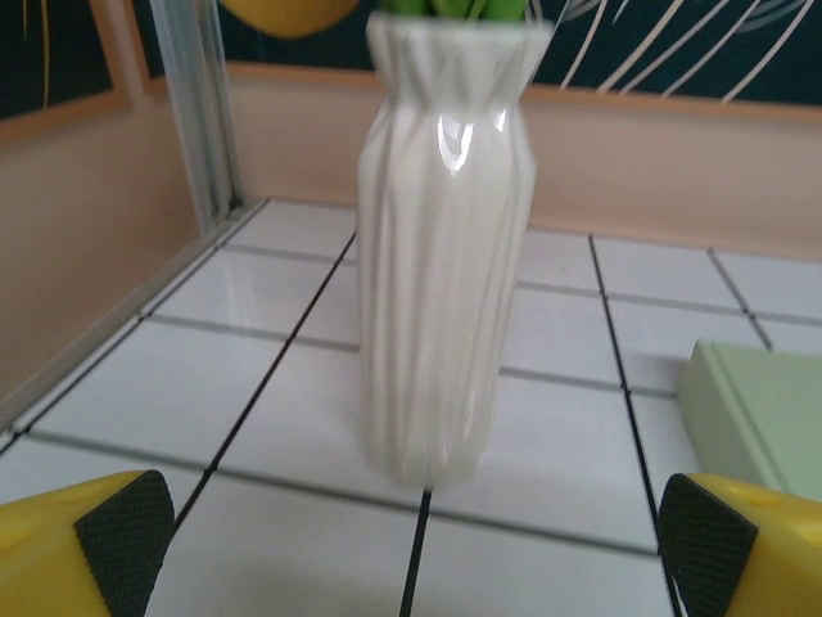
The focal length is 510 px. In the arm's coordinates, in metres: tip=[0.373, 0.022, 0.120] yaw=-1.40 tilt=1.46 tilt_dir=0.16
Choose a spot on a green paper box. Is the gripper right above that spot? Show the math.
Green paper box: at (758, 405)
Where the gripper would land: below the picture
Offset right in the picture ≈ 0.155 m
Offset up in the picture ≈ 0.103 m
Picture right, in the arm's axes = (cos(yaw), sin(yaw)) = (cos(-1.40), sin(-1.40)) = (0.170, -0.985)
Picture up, in the arm's axes = (-sin(yaw), cos(yaw)) = (0.985, 0.170)
Move = offset right × picture right + offset up × picture up = 0.155 × (0.170, -0.985) + 0.103 × (0.985, 0.170) = (0.128, -0.135) m
Target = tip + move = (0.373, 0.022) + (0.128, -0.135) = (0.501, -0.113) m
Distance to move = √(0.128² + (-0.135)²) = 0.186 m
Lined up (within 0.02 m)? 0.186 ≥ 0.02, so no
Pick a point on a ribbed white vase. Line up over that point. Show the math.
Ribbed white vase: at (445, 257)
Where the gripper would land: below the picture
Offset right in the picture ≈ 0.009 m
Offset up in the picture ≈ 0.082 m
Picture right, in the arm's axes = (cos(yaw), sin(yaw)) = (cos(-1.40), sin(-1.40)) = (0.170, -0.985)
Picture up, in the arm's axes = (-sin(yaw), cos(yaw)) = (0.985, 0.170)
Move = offset right × picture right + offset up × picture up = 0.009 × (0.170, -0.985) + 0.082 × (0.985, 0.170) = (0.082, 0.005) m
Target = tip + move = (0.373, 0.022) + (0.082, 0.005) = (0.455, 0.027) m
Distance to move = √(0.082² + 0.005²) = 0.082 m
Lined up already (within 0.02 m)? 0.082 ≥ 0.02, so no
